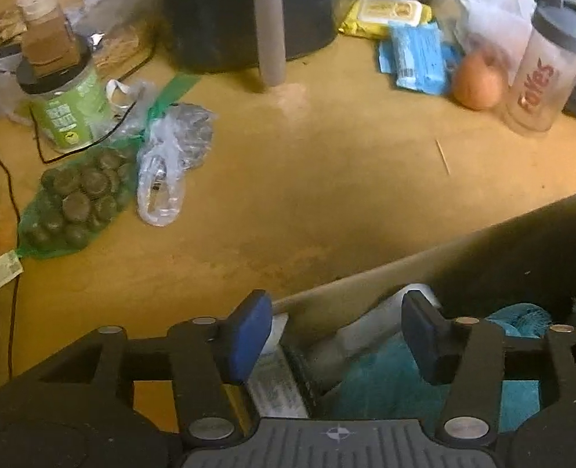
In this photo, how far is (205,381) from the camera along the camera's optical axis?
0.077m

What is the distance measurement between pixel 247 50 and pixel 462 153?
1.002 feet

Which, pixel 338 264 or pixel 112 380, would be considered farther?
pixel 338 264

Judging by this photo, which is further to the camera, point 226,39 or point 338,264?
point 226,39

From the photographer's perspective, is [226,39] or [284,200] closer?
[284,200]

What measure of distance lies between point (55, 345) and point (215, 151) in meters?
0.278

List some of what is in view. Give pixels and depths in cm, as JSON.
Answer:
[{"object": "green jar", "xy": [63, 100], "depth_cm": 42.7}, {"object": "apple", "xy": [481, 82], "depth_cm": 48.2}, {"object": "wooden table", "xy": [283, 175], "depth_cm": 46.7}, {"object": "cardboard box", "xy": [434, 265], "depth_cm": 22.6}, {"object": "shaker bottle", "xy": [553, 65], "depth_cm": 39.3}, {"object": "yellow wipes pack", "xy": [388, 15], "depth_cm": 58.3}]

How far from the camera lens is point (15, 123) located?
0.534 m

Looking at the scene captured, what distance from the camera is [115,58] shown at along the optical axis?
0.567 metres

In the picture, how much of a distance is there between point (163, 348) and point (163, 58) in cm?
59.4

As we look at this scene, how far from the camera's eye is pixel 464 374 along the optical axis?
2.97 inches

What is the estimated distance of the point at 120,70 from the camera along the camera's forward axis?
22.56 inches

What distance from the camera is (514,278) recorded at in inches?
7.66

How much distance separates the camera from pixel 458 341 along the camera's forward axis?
0.096m

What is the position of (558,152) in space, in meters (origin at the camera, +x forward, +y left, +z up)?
(0.481, -0.355, 0.104)

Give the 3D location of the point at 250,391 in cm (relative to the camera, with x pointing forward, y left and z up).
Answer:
(16.6, 1.6, -6.3)

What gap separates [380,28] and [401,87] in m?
0.121

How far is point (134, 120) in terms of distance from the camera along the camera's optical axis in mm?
482
